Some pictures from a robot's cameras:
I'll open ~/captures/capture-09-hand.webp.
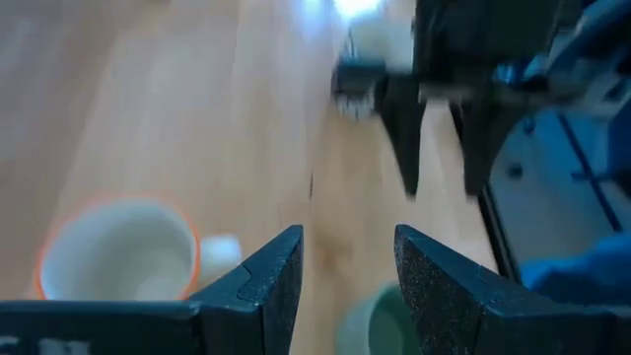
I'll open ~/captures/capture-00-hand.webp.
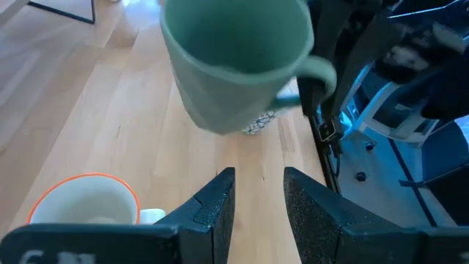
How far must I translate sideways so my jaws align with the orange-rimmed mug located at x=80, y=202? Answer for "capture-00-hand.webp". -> 6.8 inches left
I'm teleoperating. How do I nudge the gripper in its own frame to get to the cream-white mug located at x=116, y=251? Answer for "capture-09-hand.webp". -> 6.5 inches left; 3.1 inches down; 4.4 inches forward
